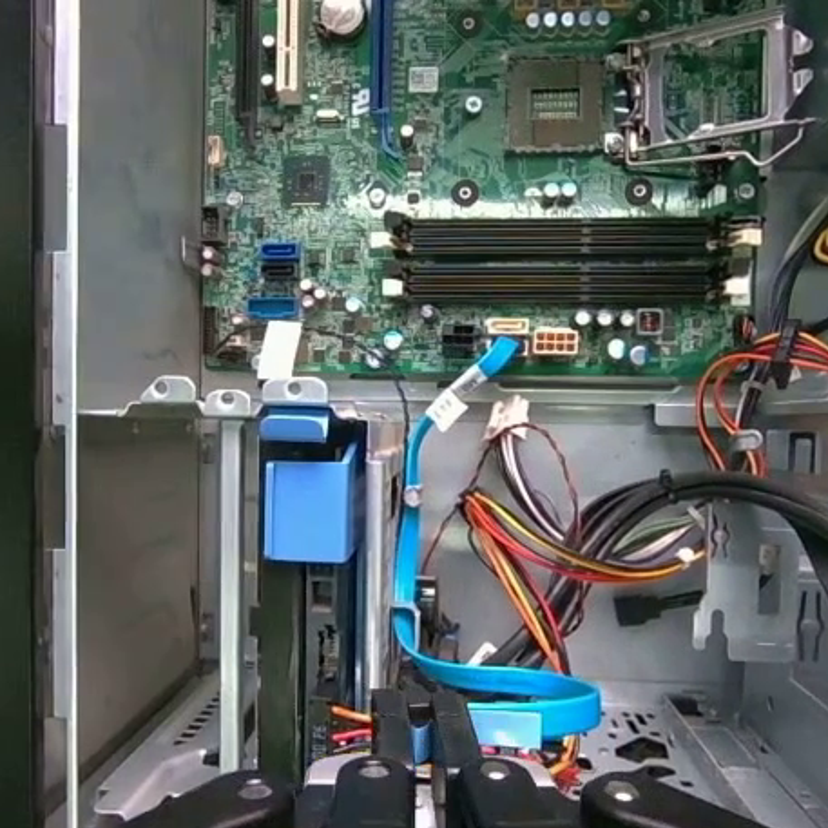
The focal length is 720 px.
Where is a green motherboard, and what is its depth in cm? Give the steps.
Location: (419, 194)
Opposite edges: (206, 183), (762, 190)
Size in pixels = sqrt((762 - 206)^2 + (190 - 183)^2) = 556 px
Actual size ≈ 24.3 cm
Distance from the camera = focal length * actual size / size in pixels = 720 * 24.3 / 556 = 31.5 cm
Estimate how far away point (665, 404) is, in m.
0.32
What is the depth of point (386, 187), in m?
0.32
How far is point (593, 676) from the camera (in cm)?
33.1
